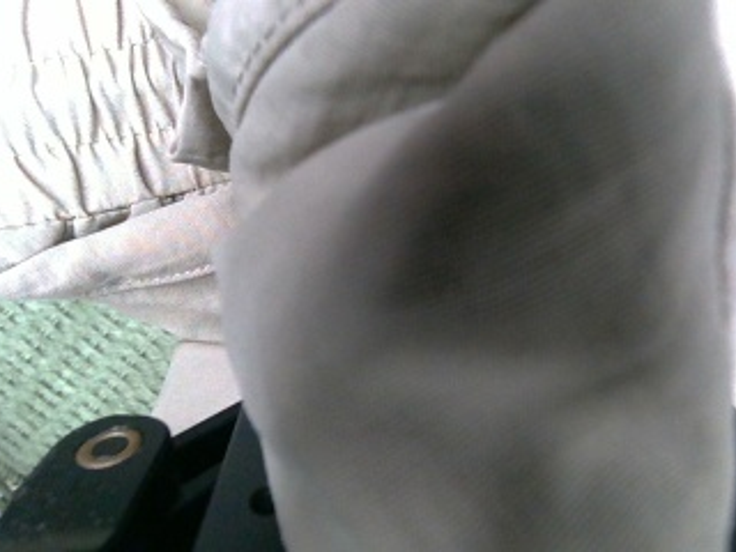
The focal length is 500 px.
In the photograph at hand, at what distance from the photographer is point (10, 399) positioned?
13.02 inches

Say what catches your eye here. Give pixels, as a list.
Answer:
- beige garment (479, 286)

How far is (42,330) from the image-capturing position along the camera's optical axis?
0.33m

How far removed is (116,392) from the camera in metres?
0.33

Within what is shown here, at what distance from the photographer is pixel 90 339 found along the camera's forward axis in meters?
0.33

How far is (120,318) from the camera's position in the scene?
0.33m

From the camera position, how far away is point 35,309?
324 mm

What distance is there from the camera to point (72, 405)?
1.079ft

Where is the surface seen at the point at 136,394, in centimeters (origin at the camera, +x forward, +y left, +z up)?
(32.7, 14.4, -7.4)

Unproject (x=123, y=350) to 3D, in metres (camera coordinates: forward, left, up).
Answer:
(0.325, 0.151, -0.047)

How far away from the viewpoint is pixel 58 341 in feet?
1.07
